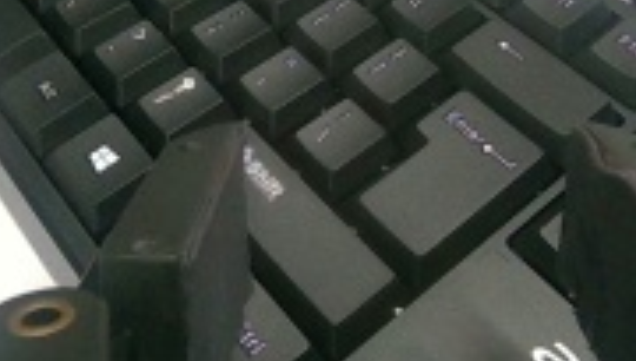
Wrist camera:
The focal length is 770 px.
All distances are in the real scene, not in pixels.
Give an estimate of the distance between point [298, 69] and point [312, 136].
About 0.02 metres.
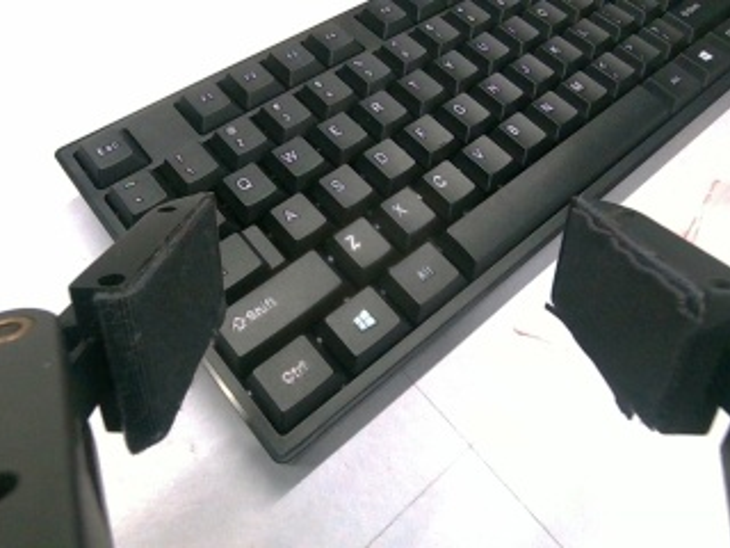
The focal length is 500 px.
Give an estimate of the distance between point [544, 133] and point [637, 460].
About 0.11 metres.
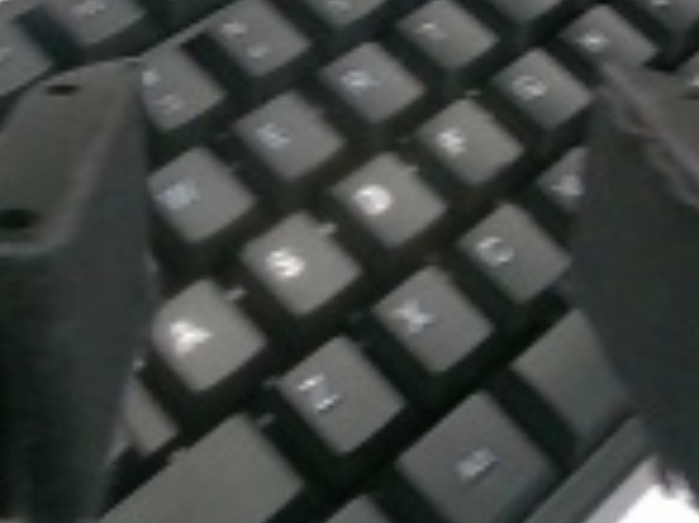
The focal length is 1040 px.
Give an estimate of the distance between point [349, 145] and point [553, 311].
About 0.04 metres.
